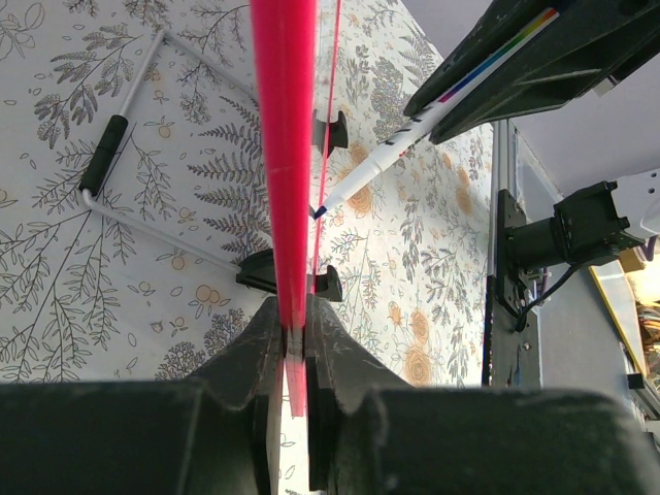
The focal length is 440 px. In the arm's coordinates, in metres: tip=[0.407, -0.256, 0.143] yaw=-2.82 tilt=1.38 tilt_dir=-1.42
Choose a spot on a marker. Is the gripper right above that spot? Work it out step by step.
Marker: pixel (424, 121)
Going straight down, the gripper lands at: (146, 364)
Error right in the image ≈ 0.040 m
Error up in the image ≈ 0.082 m
Image right, in the arm's axes = (cos(yaw), sin(yaw)) = (cos(-2.82), sin(-2.82)) = (-0.949, -0.316)
Image up, in the arm's axes = (-sin(yaw), cos(yaw)) = (0.316, -0.949)
Move = error right × image right + error up × image up = 0.040 × (-0.949, -0.316) + 0.082 × (0.316, -0.949) = (-0.012, -0.090) m
New position = tip + move = (0.407, -0.256) + (-0.012, -0.090) = (0.395, -0.346) m
Length of the move = √((-0.012)² + (-0.090)²) = 0.091 m
Lined up (within 0.02 m)? 0.091 ≥ 0.02, so no
